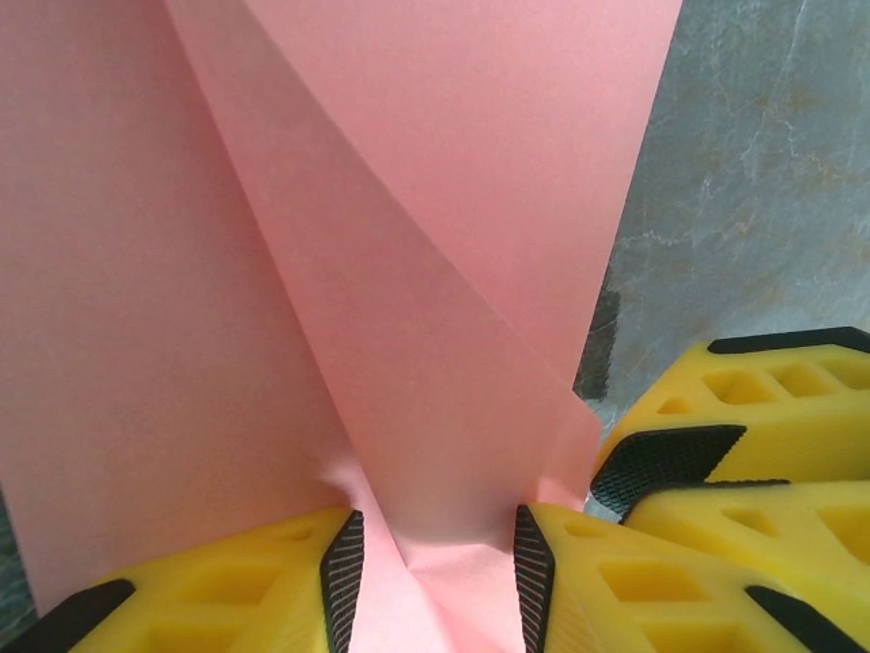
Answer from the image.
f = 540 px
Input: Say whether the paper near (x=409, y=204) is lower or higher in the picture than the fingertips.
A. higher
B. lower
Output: A.
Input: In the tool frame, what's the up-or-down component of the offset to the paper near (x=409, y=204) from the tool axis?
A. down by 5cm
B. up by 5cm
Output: B.
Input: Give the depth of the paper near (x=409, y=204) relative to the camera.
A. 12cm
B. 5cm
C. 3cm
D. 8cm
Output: D.
